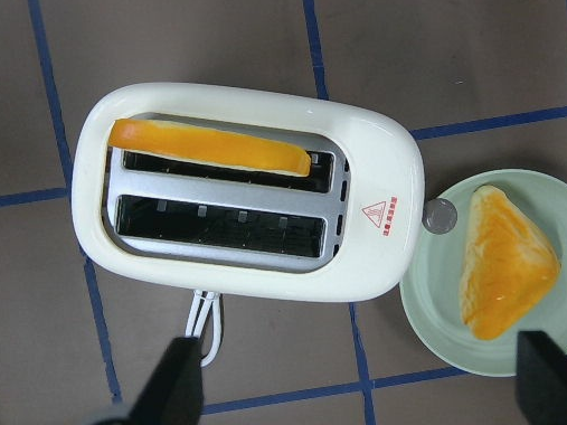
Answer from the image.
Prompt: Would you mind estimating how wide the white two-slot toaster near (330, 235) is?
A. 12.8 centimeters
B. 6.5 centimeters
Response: A

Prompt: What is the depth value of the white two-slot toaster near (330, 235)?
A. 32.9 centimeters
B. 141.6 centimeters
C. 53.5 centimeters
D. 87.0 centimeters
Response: A

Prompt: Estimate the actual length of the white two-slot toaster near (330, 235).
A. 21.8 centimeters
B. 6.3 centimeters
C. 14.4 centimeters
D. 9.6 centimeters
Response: A

